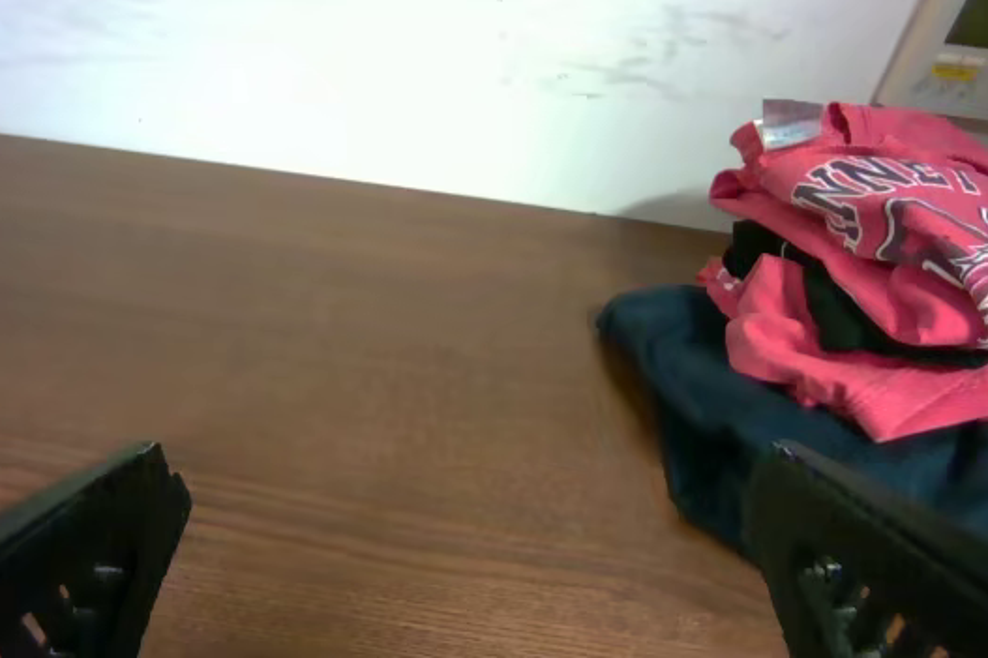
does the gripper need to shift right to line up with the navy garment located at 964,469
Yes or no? yes
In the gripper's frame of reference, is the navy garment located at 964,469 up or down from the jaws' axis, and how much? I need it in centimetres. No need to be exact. down by 12
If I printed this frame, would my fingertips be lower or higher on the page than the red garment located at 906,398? lower
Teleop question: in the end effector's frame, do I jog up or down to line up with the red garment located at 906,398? down
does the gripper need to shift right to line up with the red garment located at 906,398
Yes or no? yes
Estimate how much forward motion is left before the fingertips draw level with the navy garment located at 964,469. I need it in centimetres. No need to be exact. 17
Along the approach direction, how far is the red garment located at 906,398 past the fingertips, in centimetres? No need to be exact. 17
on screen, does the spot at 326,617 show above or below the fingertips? below
